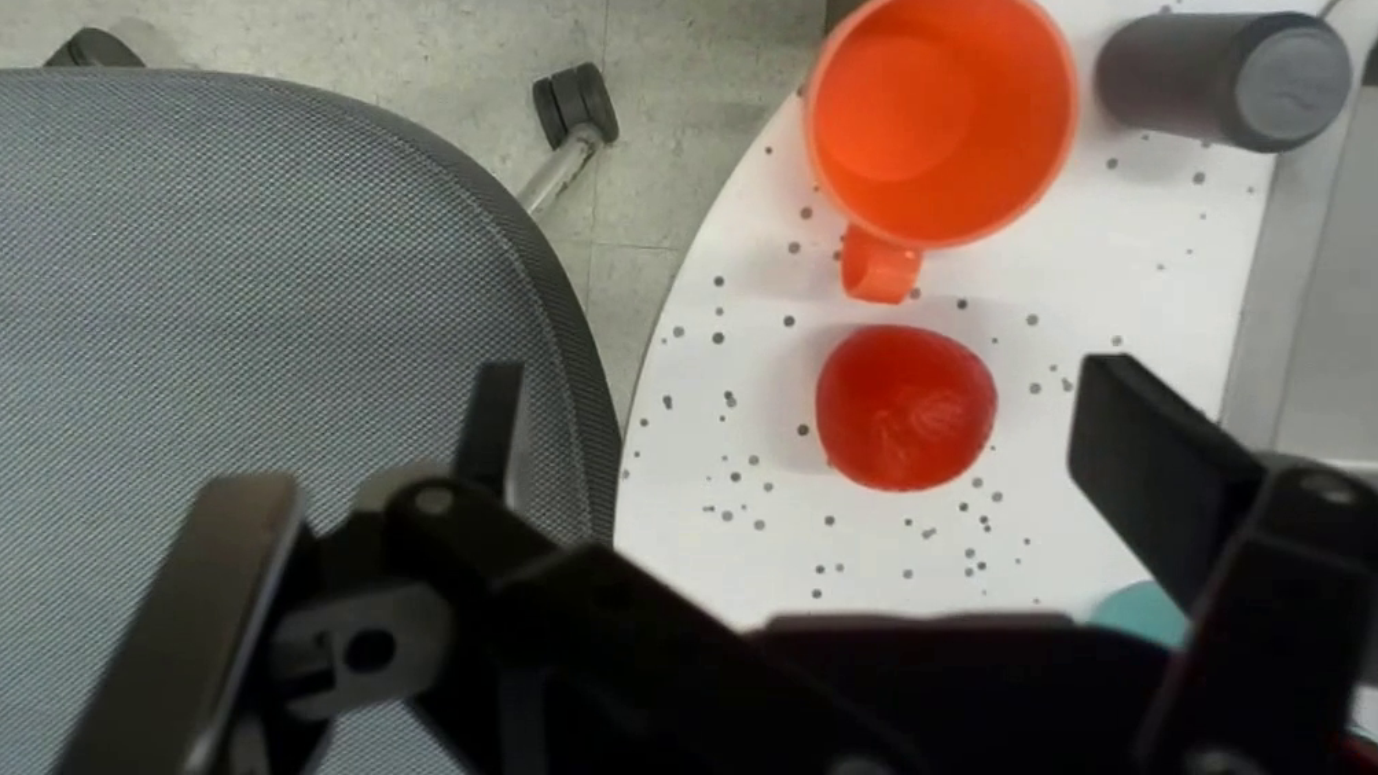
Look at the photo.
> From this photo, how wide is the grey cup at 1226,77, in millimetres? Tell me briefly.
The width across the grey cup at 1226,77 works out to 28 mm.
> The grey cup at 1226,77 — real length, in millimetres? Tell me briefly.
The longest visible dimension of the grey cup at 1226,77 is 57 mm.
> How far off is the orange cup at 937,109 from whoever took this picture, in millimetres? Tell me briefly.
The estimated depth of the orange cup at 937,109 from the camera is 253 mm.
